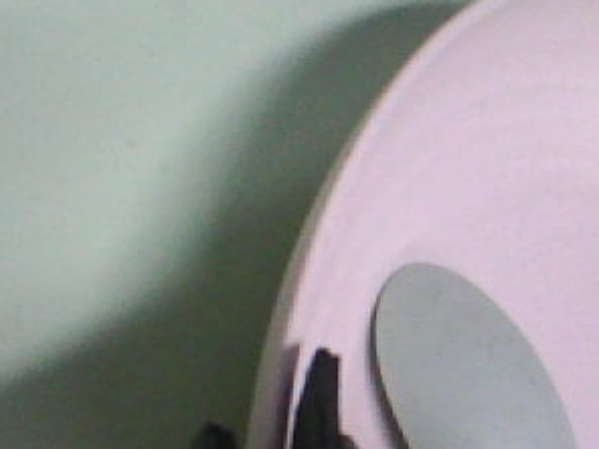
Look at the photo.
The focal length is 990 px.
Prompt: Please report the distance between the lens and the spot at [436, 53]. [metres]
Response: 0.185m

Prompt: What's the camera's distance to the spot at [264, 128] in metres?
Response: 0.196m

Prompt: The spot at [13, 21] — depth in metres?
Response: 0.174m

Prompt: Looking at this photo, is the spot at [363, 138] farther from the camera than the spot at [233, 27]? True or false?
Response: False

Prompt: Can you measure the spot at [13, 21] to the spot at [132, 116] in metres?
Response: 0.026m

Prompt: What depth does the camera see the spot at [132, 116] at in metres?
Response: 0.181m

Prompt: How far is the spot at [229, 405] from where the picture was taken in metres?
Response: 0.175m

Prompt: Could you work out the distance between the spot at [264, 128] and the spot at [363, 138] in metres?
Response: 0.033m

